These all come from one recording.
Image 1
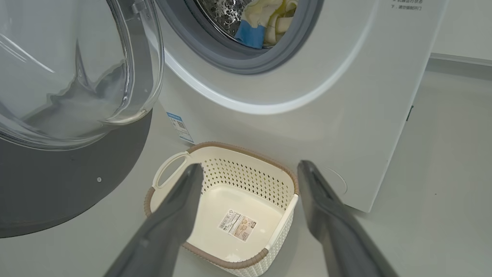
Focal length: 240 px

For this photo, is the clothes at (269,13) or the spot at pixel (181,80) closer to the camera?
the clothes at (269,13)
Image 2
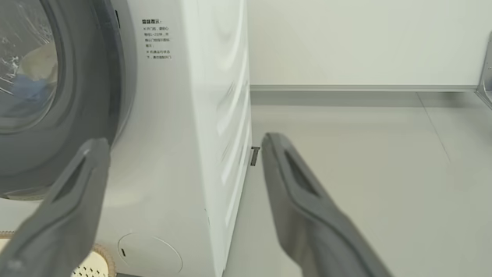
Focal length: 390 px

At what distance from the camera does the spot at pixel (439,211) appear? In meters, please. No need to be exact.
0.81 m
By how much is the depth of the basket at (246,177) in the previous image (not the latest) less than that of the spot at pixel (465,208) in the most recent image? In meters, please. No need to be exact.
0.24 m
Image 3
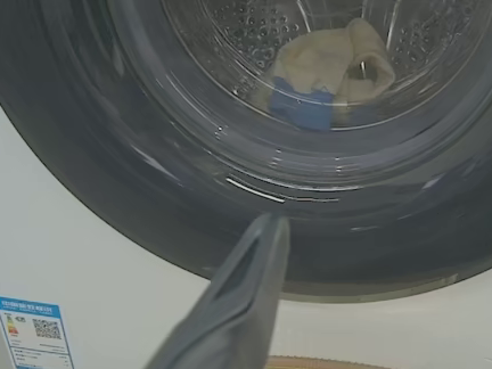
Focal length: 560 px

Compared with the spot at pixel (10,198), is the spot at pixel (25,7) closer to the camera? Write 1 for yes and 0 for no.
1
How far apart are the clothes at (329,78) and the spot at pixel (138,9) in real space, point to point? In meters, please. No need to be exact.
0.18 m
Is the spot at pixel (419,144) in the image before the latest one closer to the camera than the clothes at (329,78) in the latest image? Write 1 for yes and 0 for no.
0
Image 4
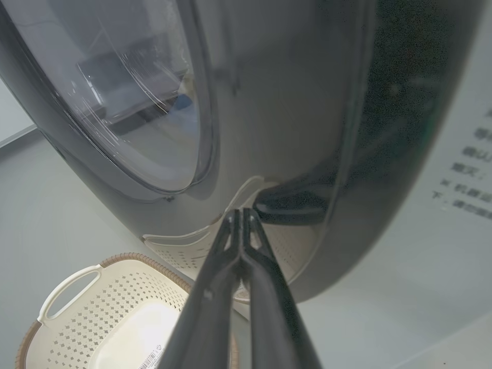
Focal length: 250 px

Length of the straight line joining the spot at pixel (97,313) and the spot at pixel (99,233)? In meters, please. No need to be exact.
0.21 m
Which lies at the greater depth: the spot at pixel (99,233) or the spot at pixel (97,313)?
the spot at pixel (99,233)
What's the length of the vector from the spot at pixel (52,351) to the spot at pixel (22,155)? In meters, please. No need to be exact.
0.71 m
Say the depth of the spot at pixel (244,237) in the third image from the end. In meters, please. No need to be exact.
0.76 m
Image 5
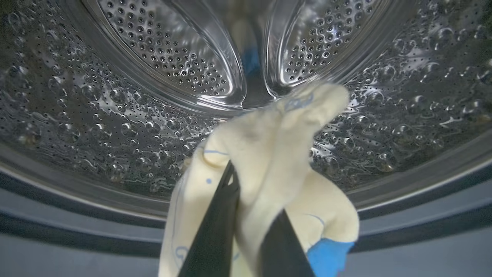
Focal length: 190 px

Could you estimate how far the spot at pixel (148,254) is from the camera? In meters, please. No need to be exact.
0.15 m
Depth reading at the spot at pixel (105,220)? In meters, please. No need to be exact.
0.14 m
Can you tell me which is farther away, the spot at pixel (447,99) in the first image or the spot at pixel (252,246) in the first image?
the spot at pixel (447,99) in the first image
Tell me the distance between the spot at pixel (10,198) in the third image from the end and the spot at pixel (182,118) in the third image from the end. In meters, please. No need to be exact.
0.17 m
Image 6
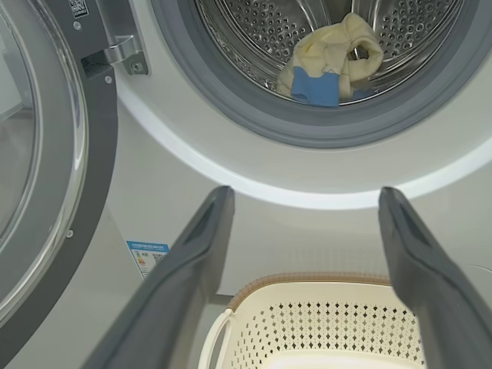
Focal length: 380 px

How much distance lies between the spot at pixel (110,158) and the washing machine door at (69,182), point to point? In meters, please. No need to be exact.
0.12 m
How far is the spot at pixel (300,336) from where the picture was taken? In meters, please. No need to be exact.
0.53 m
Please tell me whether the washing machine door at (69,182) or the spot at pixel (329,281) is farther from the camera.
the spot at pixel (329,281)
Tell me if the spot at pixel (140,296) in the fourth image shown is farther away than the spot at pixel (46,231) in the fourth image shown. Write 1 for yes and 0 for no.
0
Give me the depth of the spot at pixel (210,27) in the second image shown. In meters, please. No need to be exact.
0.48 m
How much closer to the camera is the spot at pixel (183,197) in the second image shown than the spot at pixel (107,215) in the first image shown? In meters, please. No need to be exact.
0.12 m
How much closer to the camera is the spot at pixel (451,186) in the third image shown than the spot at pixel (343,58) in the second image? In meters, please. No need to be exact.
0.66 m
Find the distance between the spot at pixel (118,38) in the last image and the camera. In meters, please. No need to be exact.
0.38 m
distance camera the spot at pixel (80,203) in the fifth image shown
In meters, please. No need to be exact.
0.13 m
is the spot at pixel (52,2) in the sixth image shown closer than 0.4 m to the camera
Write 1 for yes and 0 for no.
1
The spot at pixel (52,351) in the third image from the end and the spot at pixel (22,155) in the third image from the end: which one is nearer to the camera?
the spot at pixel (52,351) in the third image from the end
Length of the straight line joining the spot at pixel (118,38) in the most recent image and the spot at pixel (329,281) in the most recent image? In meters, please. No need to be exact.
0.37 m
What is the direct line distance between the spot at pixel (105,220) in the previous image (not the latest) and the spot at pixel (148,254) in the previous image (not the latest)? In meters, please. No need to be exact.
0.04 m
